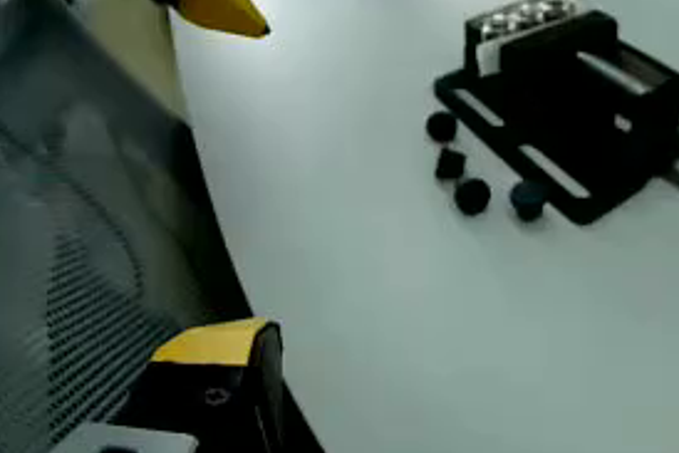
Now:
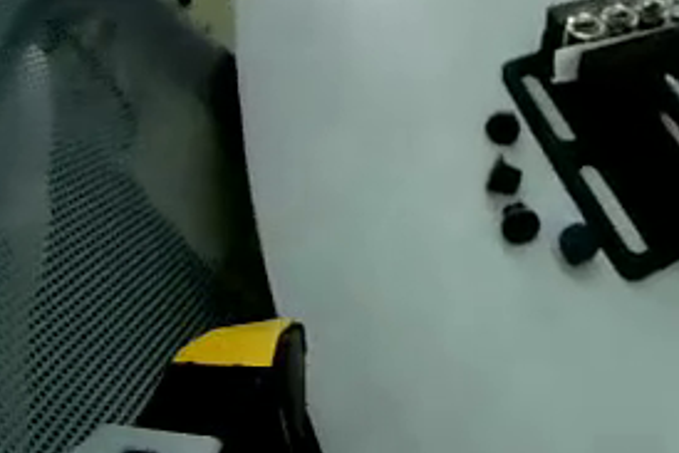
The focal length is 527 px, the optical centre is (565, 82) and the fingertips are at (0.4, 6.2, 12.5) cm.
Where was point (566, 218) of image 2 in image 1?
[512, 180]
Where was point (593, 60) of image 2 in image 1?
[511, 50]
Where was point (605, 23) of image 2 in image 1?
[516, 20]
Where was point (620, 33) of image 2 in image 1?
[530, 26]
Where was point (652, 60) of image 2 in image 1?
[563, 43]
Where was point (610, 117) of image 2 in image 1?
[536, 101]
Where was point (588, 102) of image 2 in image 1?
[513, 95]
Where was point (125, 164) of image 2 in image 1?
[96, 225]
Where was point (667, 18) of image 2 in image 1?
[569, 10]
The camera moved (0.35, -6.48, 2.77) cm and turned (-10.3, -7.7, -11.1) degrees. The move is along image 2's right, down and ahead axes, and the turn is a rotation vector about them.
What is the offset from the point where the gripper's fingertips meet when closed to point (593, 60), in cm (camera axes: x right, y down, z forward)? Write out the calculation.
Match in image 1: (511, 50)
Lens distortion: small
Corrected for the turn = (511, 50) rotated by (10.3, 7.7, 11.1) degrees = (598, -50)
Shift in y = -50 - 60 = -110 px
Pixels from centre = -50 - 82 = -132 px
Depth = (focal length · move down - pixels from centre · move ahead) / shift = (527 · (-6.48) - (-132) · 2.77) / (-110) = (-3414.96 - (-365.64)) / (-110) = -3049.32 / (-110) = 27.7 cm
Right of the camera = (x - centre x) · depth / focal length = (593 - 565) · 27.7 / 527 = 1.5 cm
Down from the camera = (y - centre y) · depth / focal length = (60 - 82) · 27.7 / 527 = -1.2 cm
Offset = (right, down, depth) - fingertips = (1.5, -1.2, 27.7) - (0.4, 6.2, 12.5) = (1.1, -7.4, 15.2) cm
Would the fingertips close on that exact spot? no
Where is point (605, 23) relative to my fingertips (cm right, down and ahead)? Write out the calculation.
Match in image 1: (516, 20)
Lens distortion: small
Corrected for the turn = (516, 20) rotated by (10.3, 7.7, 11.1) degrees = (609, -80)
Shift in y = -80 - 23 = -103 px
Pixels from centre = -80 - 82 = -162 px
Depth = (focal length · move down - pixels from centre · move ahead) / shift = (527 · (-6.48) - (-162) · 2.77) / (-103) = (-3414.96 - (-448.74)) / (-103) = -2966.22 / (-103) = 28.8 cm
Right of the camera = (x - centre x) · depth / focal length = (605 - 565) · 28.8 / 527 = 2.2 cm
Down from the camera = (y - centre y) · depth / focal length = (23 - 82) · 28.8 / 527 = -3.2 cm
Offset = (right, down, depth) - fingertips = (2.2, -3.2, 28.8) - (0.4, 6.2, 12.5) = (1.8, -9.4, 16.3) cm
Would the fingertips close on that exact spot? no
